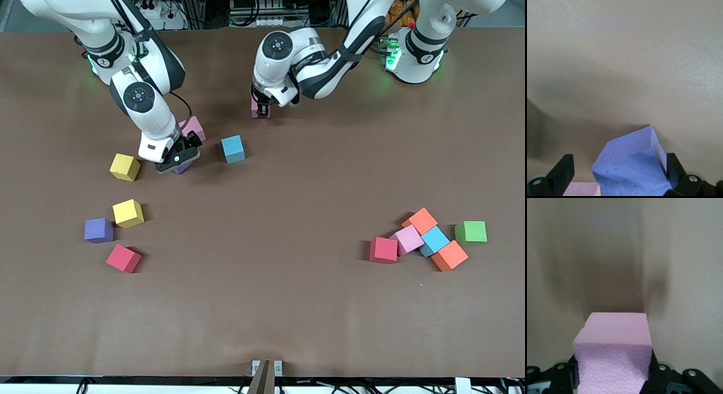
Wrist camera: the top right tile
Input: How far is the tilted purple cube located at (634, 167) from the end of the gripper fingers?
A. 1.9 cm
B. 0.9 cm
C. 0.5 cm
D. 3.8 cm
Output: D
